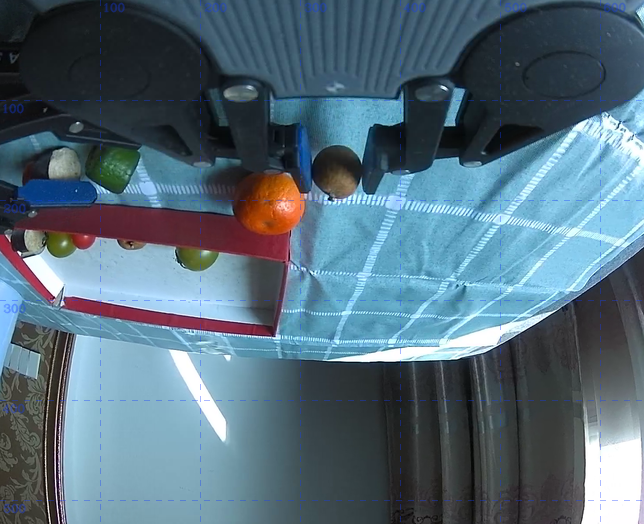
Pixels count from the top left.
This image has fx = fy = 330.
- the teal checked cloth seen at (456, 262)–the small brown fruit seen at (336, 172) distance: 20 cm
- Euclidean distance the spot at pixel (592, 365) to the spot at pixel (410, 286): 61 cm
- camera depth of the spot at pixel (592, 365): 53 cm
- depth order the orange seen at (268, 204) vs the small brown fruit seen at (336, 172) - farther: The orange
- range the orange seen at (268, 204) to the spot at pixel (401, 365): 121 cm
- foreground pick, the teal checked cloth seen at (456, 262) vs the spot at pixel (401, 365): The teal checked cloth seen at (456, 262)
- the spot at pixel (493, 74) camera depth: 5 cm
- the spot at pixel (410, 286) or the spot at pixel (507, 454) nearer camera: The spot at pixel (410, 286)
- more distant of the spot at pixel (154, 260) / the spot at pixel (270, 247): The spot at pixel (154, 260)
